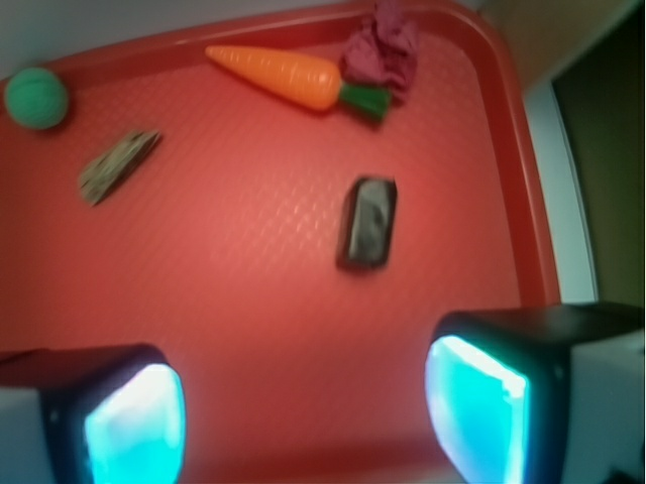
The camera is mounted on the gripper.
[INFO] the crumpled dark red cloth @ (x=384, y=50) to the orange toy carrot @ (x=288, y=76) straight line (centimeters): 6
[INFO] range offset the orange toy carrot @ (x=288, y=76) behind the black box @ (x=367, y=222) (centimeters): 3
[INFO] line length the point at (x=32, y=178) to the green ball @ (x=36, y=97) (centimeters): 6
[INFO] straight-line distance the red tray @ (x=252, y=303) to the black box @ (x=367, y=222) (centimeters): 9
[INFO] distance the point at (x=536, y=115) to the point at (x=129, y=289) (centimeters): 29
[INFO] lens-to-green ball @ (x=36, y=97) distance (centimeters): 19
